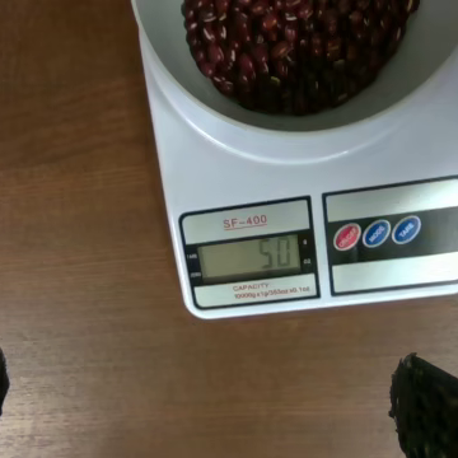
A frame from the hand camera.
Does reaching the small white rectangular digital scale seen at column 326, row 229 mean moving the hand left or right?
Pretty sure it's right.
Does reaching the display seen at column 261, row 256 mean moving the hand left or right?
Pretty sure it's right.
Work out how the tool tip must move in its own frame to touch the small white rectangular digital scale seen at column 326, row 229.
Move the gripper 6.2 cm right, 2.0 cm down and 11.8 cm forward.
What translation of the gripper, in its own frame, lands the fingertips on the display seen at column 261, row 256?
The hand-frame displacement from the fingertips to the display seen at column 261, row 256 is 2.9 cm right, 3.6 cm down and 11.9 cm forward.
